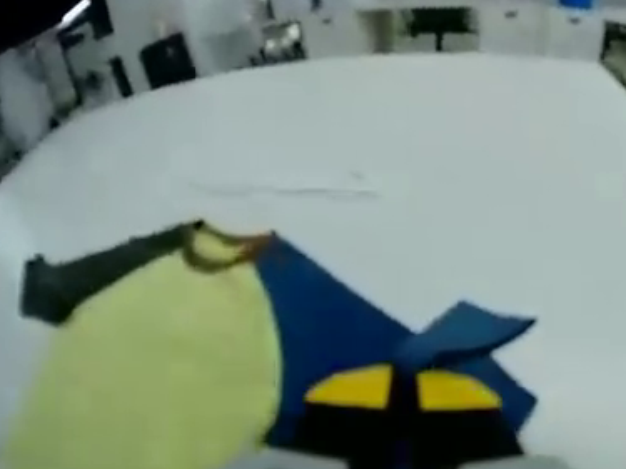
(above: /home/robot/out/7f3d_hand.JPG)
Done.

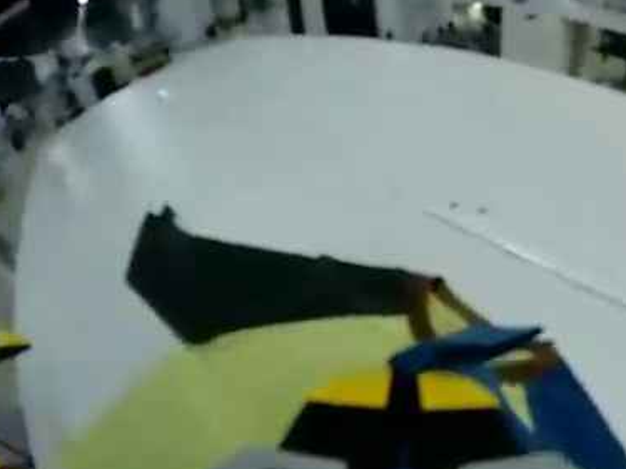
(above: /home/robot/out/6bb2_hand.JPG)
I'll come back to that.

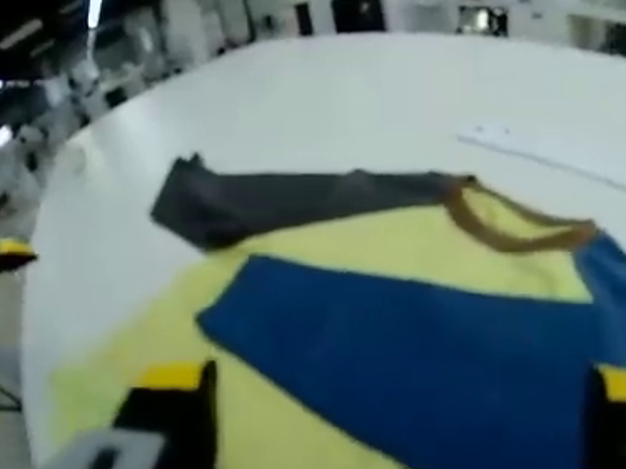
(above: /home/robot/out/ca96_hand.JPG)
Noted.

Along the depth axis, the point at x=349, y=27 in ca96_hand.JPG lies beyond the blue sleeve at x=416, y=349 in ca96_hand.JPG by 214 centimetres.
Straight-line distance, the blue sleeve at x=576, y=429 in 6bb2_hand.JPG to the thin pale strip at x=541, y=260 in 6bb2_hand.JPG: 18 centimetres.
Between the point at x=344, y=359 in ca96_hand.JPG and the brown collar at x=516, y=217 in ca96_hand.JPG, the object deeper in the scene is the brown collar at x=516, y=217 in ca96_hand.JPG.
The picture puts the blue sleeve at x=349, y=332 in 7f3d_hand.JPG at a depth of 27 centimetres.
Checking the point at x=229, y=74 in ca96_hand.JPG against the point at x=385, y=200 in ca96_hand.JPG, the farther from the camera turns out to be the point at x=229, y=74 in ca96_hand.JPG.
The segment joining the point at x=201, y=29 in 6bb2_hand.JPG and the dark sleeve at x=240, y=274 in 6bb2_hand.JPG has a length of 578 centimetres.
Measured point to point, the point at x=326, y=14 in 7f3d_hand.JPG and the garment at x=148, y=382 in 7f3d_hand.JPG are 230 centimetres apart.
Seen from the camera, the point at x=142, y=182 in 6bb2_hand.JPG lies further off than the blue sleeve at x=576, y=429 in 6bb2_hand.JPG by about 43 centimetres.
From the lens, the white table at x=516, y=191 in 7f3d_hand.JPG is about 34 centimetres away.
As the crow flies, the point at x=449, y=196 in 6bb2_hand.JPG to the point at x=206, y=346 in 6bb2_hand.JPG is 32 centimetres.
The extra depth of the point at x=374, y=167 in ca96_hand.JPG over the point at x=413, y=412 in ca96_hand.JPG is 21 centimetres.
